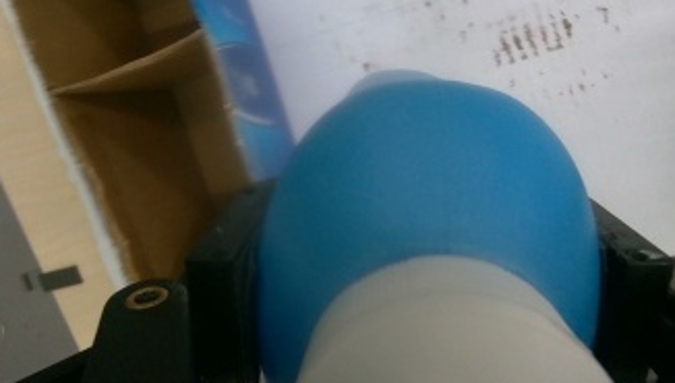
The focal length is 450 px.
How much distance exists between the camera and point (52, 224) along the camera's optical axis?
47.7 cm

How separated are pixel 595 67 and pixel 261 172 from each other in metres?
0.316

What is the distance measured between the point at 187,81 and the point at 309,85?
110mm

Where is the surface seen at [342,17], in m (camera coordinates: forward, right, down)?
(0.394, 0.005, -0.154)

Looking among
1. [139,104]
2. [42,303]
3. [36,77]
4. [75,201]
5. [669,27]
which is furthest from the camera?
[42,303]

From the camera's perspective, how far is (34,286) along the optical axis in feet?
1.698

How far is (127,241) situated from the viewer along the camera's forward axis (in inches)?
11.34

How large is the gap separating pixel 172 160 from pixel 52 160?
16.7cm

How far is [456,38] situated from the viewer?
1.285 feet

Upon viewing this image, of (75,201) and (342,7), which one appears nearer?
(342,7)

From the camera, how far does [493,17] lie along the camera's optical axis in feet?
1.265

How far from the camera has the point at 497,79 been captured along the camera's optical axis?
397 mm

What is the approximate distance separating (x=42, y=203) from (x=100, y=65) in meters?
0.228

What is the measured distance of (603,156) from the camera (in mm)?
406

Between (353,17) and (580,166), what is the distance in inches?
9.91

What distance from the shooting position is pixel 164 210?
345 mm

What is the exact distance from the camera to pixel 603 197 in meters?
0.414

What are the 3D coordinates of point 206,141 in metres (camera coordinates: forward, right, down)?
(0.425, -0.122, -0.047)

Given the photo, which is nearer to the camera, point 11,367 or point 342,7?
point 342,7

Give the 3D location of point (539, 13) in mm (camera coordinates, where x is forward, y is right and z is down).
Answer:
(382, 178, -157)

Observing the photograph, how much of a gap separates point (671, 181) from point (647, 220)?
0.043 meters

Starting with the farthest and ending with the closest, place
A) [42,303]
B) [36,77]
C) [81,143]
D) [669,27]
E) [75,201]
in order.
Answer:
[42,303] > [75,201] > [36,77] > [669,27] > [81,143]

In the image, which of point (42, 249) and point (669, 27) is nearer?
point (669, 27)
